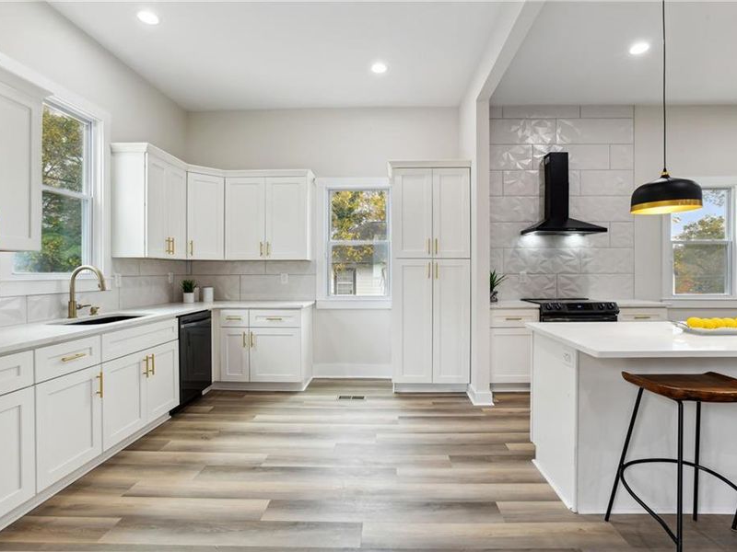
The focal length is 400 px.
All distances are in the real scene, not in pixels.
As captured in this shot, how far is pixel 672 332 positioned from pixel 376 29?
9.58ft

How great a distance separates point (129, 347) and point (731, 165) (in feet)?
20.6

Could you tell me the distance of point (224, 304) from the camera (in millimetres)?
4147

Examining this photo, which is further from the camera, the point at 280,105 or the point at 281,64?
the point at 280,105

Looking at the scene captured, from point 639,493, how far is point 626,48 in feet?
11.3

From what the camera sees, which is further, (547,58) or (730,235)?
(730,235)

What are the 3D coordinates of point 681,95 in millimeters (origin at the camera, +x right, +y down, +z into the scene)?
(3376, -1953, 4210)

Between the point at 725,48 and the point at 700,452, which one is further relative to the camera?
the point at 725,48

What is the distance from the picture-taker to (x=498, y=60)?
2.95m

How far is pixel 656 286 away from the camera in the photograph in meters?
4.45

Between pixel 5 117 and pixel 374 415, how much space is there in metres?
3.06

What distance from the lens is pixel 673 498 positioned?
6.40ft

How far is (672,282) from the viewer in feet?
14.6

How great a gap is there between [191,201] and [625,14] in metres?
4.09

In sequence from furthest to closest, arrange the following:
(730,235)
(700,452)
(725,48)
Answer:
(730,235) → (725,48) → (700,452)

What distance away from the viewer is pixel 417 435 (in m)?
2.97

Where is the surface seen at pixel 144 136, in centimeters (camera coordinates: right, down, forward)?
(-216, -135, 392)

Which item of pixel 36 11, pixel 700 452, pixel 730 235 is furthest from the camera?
pixel 730 235

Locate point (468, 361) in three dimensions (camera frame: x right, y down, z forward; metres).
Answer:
(0.98, 0.84, 3.89)

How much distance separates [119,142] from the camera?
11.7 ft

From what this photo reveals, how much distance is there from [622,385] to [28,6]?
168 inches

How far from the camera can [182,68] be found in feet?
12.2

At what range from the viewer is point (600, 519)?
1.94 m
